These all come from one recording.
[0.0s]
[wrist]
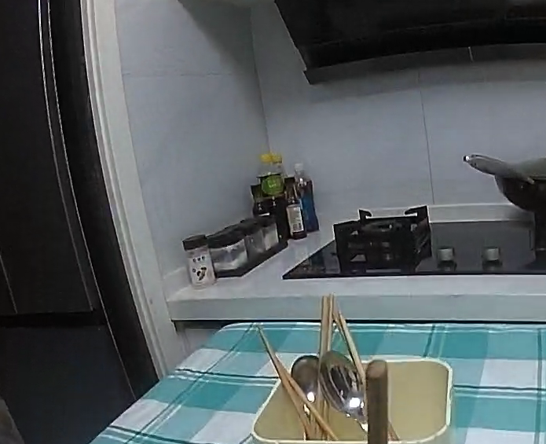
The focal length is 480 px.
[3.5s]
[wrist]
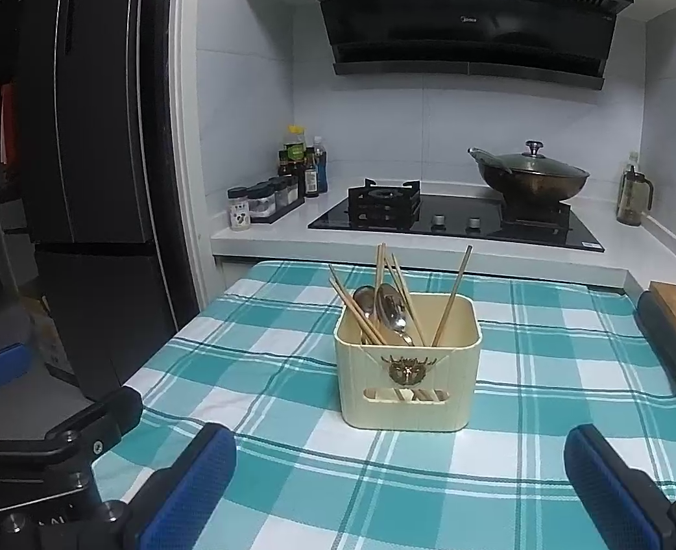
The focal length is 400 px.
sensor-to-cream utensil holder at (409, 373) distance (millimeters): 415
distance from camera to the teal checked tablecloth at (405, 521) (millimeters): 336
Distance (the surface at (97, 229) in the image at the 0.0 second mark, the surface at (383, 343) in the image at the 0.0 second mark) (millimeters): 645
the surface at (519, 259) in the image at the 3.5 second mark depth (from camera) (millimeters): 795
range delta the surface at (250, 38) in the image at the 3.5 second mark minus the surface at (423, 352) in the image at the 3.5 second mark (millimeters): 663
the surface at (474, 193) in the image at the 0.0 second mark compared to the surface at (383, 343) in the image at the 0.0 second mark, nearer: surface at (383, 343) in the image at the 0.0 second mark
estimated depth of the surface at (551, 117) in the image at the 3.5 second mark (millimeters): 1138
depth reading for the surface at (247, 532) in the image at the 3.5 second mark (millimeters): 335
